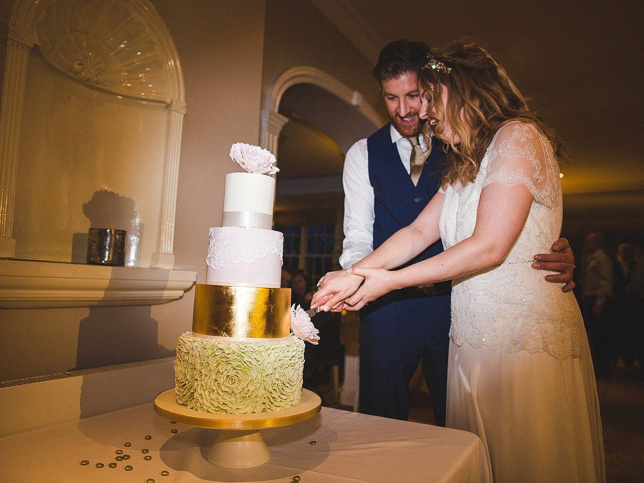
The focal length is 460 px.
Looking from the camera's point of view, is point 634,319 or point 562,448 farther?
point 634,319

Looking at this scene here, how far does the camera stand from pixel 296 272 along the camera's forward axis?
250 inches

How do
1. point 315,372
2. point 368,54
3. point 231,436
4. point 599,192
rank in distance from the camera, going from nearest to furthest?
1. point 231,436
2. point 368,54
3. point 315,372
4. point 599,192

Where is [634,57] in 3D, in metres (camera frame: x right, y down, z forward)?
(3.20, -1.89, 4.63)

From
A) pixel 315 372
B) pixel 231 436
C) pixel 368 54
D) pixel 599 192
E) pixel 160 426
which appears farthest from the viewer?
pixel 599 192

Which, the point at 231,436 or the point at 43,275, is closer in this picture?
the point at 231,436

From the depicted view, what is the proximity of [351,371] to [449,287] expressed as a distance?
3.01 metres

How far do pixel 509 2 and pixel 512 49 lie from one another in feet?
2.83

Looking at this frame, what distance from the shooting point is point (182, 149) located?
2021mm

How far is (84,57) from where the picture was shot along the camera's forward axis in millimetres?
1669

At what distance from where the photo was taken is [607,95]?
557cm

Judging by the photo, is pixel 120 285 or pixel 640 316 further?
pixel 640 316

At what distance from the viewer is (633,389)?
5734 mm

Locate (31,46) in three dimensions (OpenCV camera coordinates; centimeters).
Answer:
(-90, -60, 144)

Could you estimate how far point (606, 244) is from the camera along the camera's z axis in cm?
1322

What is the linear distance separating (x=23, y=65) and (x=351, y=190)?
139 cm

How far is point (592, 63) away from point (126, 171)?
494 cm

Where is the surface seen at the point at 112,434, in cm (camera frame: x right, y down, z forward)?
(-53, 49, 117)

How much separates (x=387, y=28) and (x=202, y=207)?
2.93m

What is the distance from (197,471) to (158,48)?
1.61m

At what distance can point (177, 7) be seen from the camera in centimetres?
196

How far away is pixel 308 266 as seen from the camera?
12.9 meters

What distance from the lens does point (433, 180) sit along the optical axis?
2.02 m
